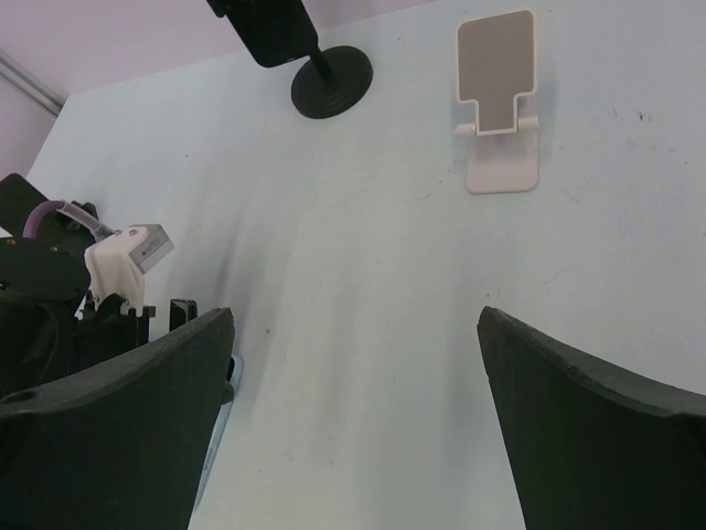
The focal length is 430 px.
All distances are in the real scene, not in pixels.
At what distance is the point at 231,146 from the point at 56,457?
57.3cm

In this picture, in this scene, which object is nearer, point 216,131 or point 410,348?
point 410,348

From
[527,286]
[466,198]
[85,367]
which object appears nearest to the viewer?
[85,367]

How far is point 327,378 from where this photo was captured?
397 millimetres

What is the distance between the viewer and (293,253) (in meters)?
0.472

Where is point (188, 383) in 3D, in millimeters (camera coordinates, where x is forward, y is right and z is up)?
(111, -44, -30)

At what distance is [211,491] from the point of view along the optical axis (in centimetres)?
39.3

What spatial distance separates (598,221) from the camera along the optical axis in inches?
14.42

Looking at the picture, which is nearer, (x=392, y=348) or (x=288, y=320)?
(x=392, y=348)

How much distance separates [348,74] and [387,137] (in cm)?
11.5

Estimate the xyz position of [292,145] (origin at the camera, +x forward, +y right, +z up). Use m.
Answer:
(0.544, -0.082, 0.155)

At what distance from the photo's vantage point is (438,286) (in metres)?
0.395

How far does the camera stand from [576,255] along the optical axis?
0.361 meters

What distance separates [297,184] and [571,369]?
45.5cm

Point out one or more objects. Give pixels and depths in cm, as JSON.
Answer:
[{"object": "bare white stand", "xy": [499, 99], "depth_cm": 35.7}]

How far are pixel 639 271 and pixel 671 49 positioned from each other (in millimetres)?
235

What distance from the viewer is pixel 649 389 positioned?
0.078m

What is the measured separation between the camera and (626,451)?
6.8 cm
